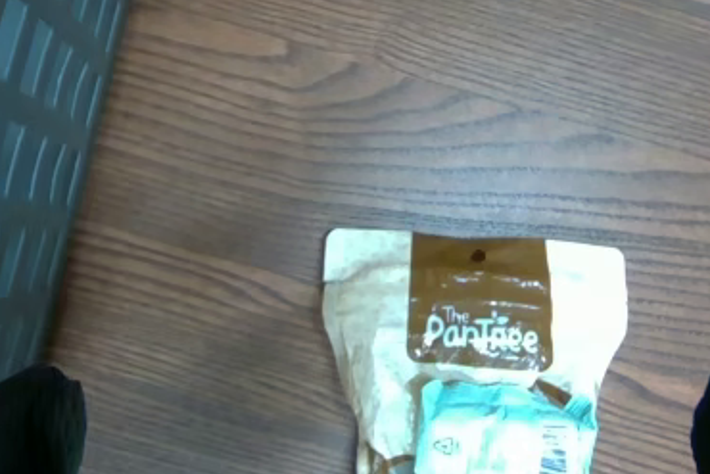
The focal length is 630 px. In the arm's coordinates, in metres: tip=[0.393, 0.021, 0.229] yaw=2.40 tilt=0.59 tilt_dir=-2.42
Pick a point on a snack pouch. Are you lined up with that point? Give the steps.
Snack pouch: pixel (474, 325)
Where the gripper would land: (340, 307)
Error right in the picture ≈ 0.063 m
Error up in the picture ≈ -0.007 m
Picture right, in the arm's axes = (cos(yaw), sin(yaw)) = (cos(2.40), sin(2.40)) = (-0.737, 0.675)
Picture up, in the arm's axes = (-sin(yaw), cos(yaw)) = (-0.675, -0.737)
Move = error right * picture right + error up * picture up = 0.063 * (-0.737, 0.675) + (-0.007) * (-0.675, -0.737) = (-0.042, 0.048) m
Target = tip + move = (0.393, 0.021) + (-0.042, 0.048) = (0.351, 0.069) m
Length of the move = sqrt((-0.042)^2 + 0.048^2) = 0.064 m
Lined up (within 0.02 m)? 0.064 >= 0.02, so no
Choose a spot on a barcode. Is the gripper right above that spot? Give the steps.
Barcode: pixel (555, 430)
Where the gripper would land: (340, 307)
Error right in the picture ≈ 0.095 m
Error up in the picture ≈ -0.050 m
Picture right, in the arm's axes = (cos(yaw), sin(yaw)) = (cos(2.40), sin(2.40)) = (-0.737, 0.675)
Picture up, in the arm's axes = (-sin(yaw), cos(yaw)) = (-0.675, -0.737)
Move = error right * picture right + error up * picture up = 0.095 * (-0.737, 0.675) + (-0.050) * (-0.675, -0.737) = (-0.036, 0.101) m
Target = tip + move = (0.393, 0.021) + (-0.036, 0.101) = (0.357, 0.122) m
Length of the move = sqrt((-0.036)^2 + 0.101^2) = 0.107 m
Lined up (within 0.02 m)? 0.107 >= 0.02, so no
